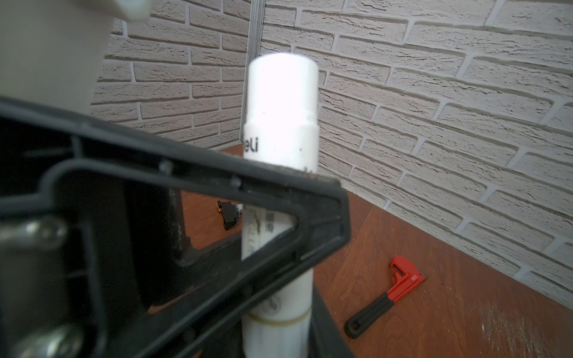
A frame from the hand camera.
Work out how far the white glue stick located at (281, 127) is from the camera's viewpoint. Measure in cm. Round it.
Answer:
approx. 6 cm
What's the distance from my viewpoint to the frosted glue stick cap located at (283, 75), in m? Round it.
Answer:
approx. 0.06 m
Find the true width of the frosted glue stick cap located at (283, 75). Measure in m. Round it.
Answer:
approx. 0.02 m
